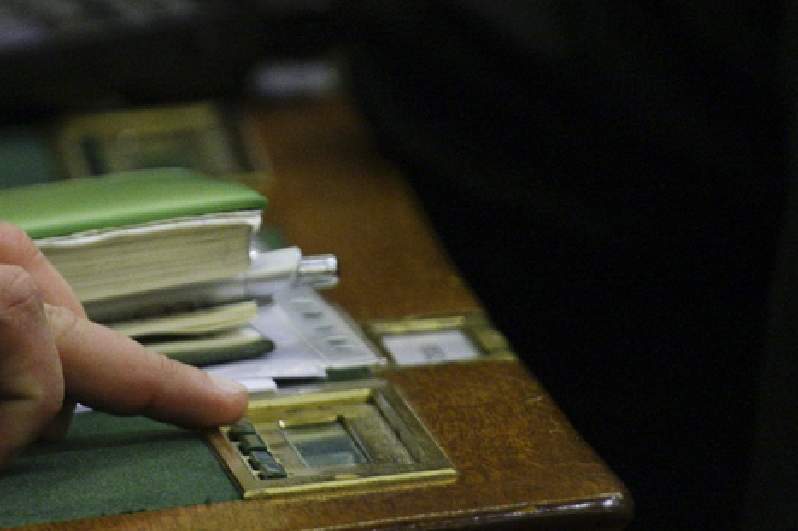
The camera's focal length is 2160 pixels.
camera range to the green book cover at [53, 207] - 85.8 cm
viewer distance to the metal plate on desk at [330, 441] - 77.2 cm
